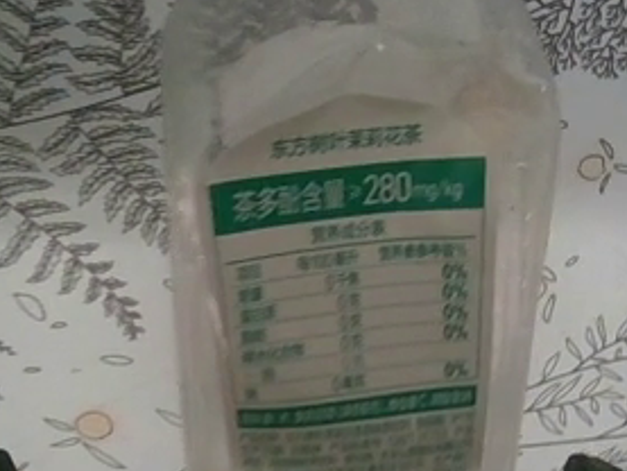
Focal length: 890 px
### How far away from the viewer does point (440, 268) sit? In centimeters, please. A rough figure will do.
Looks like 13cm.

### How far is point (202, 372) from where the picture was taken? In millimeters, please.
It's 134mm away.

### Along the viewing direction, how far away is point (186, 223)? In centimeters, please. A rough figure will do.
It's about 13cm away.

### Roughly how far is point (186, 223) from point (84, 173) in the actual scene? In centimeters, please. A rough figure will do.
I get 6cm.

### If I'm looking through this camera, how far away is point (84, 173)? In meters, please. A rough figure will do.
Close to 0.18m.

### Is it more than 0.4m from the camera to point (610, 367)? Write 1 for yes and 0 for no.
0

